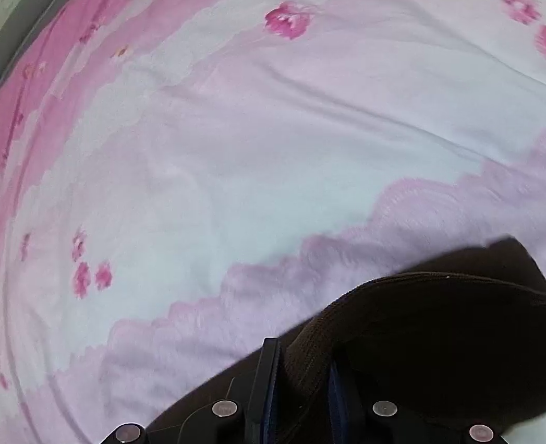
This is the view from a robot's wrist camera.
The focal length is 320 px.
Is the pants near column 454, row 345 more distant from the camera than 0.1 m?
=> yes
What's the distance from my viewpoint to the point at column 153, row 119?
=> 37.6 cm
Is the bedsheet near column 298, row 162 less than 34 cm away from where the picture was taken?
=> yes
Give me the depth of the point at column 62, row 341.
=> 37.7 cm
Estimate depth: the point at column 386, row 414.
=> 6.1 cm
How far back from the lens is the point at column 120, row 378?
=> 30.8 cm
